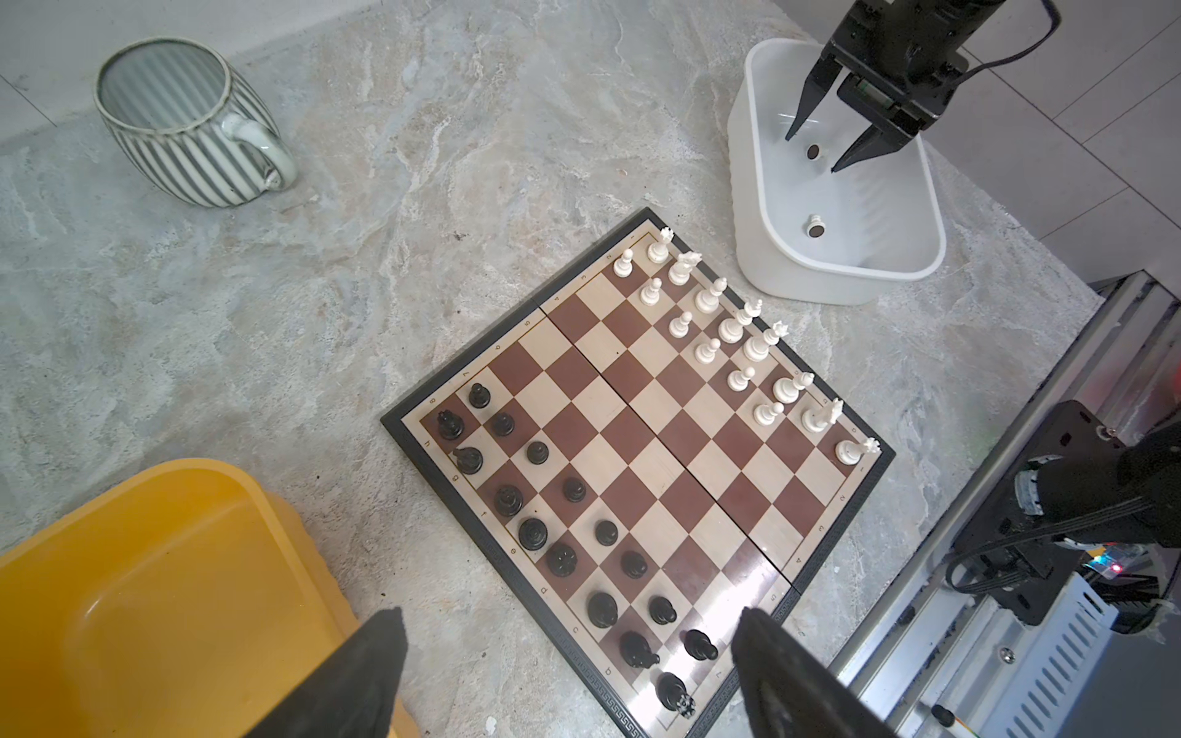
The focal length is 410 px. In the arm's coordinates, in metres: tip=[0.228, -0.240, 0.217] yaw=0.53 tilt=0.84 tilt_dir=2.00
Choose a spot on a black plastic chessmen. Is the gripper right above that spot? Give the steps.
Black plastic chessmen: at (531, 534)
Where the gripper would land: (534, 588)
Error right in the image ≈ -0.003 m
Error up in the image ≈ 0.032 m
Image right, in the arm's axes = (cos(yaw), sin(yaw)) = (cos(0.53), sin(0.53)) = (0.863, 0.506)
Image up, in the arm's axes = (-sin(yaw), cos(yaw)) = (-0.506, 0.863)
Move = error right × image right + error up × image up = -0.003 × (0.863, 0.506) + 0.032 × (-0.506, 0.863) = (-0.019, 0.026) m
New position = tip + move = (0.228, -0.240) + (-0.019, 0.026) = (0.209, -0.214) m
Length of the move = √((-0.019)² + 0.026²) = 0.032 m
Lined up (within 0.02 m)? 0.032 ≥ 0.02, so no
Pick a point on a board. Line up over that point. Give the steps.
Board: at (732, 498)
Where the gripper would land: (534, 588)
Error right in the image ≈ 0.147 m
Error up in the image ≈ 0.054 m
Image right, in the arm's axes = (cos(yaw), sin(yaw)) = (cos(0.53), sin(0.53)) = (0.863, 0.506)
Image up, in the arm's axes = (-sin(yaw), cos(yaw)) = (-0.506, 0.863)
Move = error right × image right + error up × image up = 0.147 × (0.863, 0.506) + 0.054 × (-0.506, 0.863) = (0.100, 0.121) m
New position = tip + move = (0.228, -0.240) + (0.100, 0.121) = (0.328, -0.119) m
Length of the move = √(0.100² + 0.121²) = 0.157 m
Lined up already (within 0.02 m)? 0.157 ≥ 0.02, so no
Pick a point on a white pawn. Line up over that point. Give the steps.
White pawn: at (785, 388)
Where the gripper would land: (534, 588)
Error right in the image ≈ 0.199 m
Error up in the image ≈ 0.135 m
Image right, in the arm's axes = (cos(yaw), sin(yaw)) = (cos(0.53), sin(0.53)) = (0.863, 0.506)
Image up, in the arm's axes = (-sin(yaw), cos(yaw)) = (-0.506, 0.863)
Move = error right × image right + error up × image up = 0.199 × (0.863, 0.506) + 0.135 × (-0.506, 0.863) = (0.103, 0.217) m
New position = tip + move = (0.228, -0.240) + (0.103, 0.217) = (0.331, -0.023) m
Length of the move = √(0.103² + 0.217²) = 0.240 m
Lined up already (within 0.02 m)? 0.240 ≥ 0.02, so no
